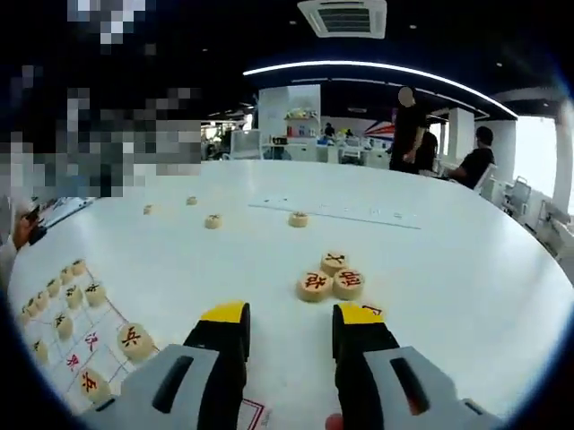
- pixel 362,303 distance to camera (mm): 131
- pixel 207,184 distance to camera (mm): 487
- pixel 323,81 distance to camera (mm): 4153
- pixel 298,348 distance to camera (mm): 99
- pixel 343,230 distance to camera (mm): 243
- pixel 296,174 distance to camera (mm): 574
